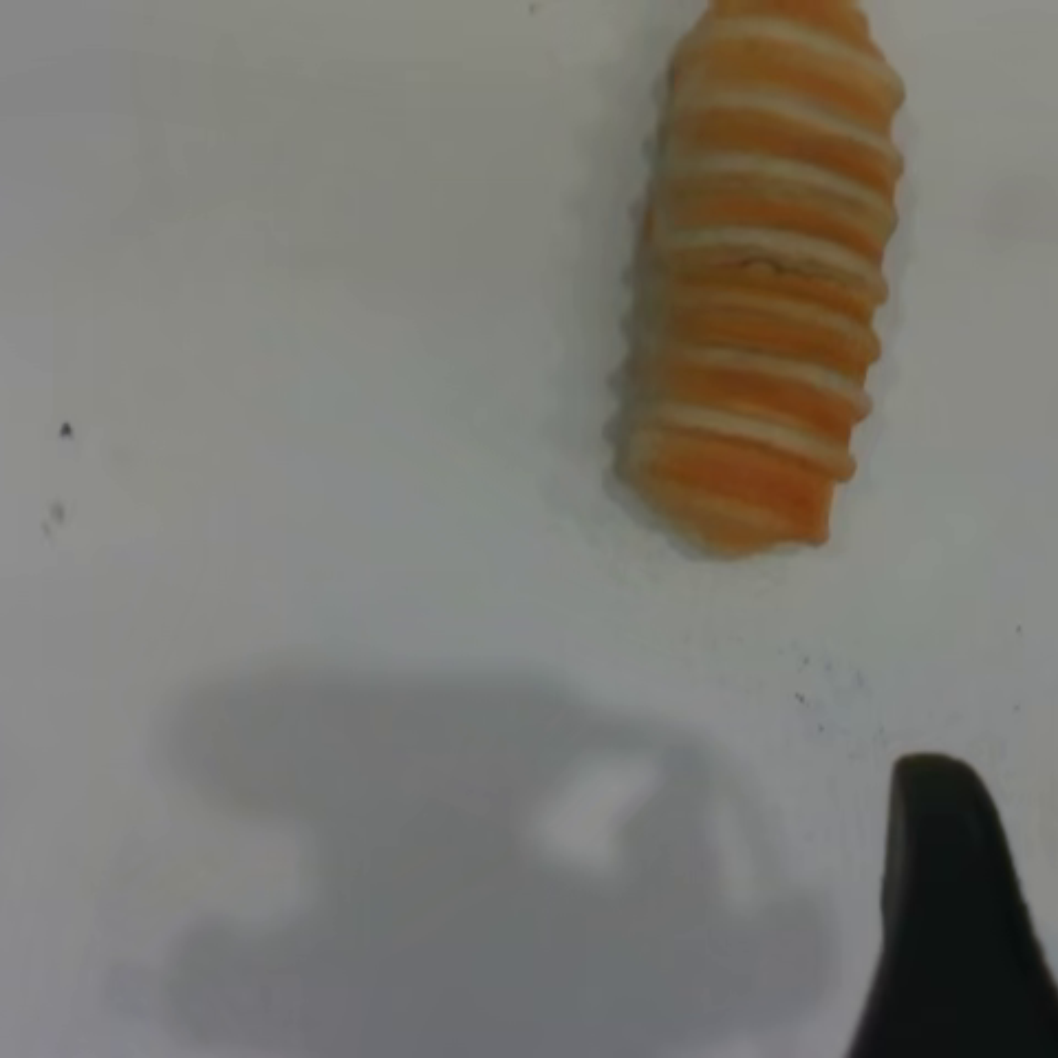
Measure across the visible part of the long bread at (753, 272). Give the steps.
Physical span ≈ 6.4 cm
Edges: (637, 258), (886, 289)
Span in the image = sqrt((886 - 637)^2 + (289 - 258)^2) = 251 px
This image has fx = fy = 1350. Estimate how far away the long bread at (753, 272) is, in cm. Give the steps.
Distance = focal length * physical span / span in the image = 1350 * 6.4 / 251 = 34.4 cm
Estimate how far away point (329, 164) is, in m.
0.350
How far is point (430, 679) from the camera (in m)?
0.334
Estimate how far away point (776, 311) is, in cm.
32.2
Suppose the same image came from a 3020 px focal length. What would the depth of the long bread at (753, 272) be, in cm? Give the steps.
Distance = focal length * physical span / span in the image = 3020 * 6.4 / 251 = 77.0 cm
